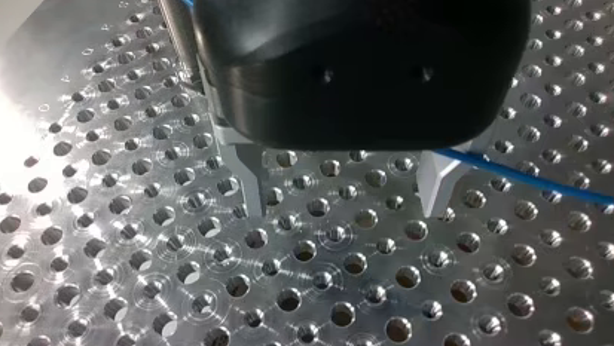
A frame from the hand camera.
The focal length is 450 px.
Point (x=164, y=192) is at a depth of 193 millimetres.
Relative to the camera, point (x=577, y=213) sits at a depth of 179 millimetres.
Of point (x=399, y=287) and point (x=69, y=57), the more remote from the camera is point (x=69, y=57).
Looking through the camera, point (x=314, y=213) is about 188 millimetres away.
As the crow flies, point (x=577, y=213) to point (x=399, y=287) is 79 millimetres.
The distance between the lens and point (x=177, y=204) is 189 millimetres.
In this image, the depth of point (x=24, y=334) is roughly 162 millimetres.
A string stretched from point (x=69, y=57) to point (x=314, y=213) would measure 159 millimetres.
